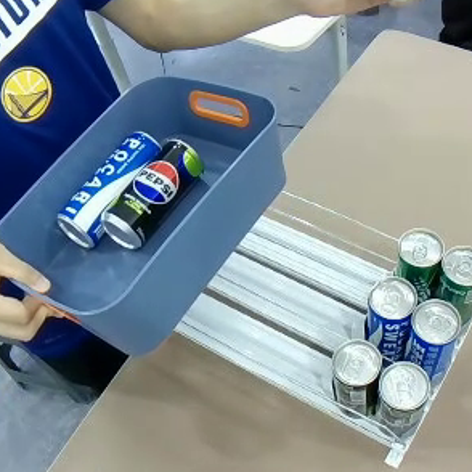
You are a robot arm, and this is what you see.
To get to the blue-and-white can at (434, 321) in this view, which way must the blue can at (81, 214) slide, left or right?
Right
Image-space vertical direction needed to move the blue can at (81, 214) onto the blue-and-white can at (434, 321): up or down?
Down
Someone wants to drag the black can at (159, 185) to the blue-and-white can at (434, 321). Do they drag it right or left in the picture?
Right
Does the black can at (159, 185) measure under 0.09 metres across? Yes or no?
Yes
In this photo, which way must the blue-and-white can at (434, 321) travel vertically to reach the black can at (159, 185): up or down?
Up
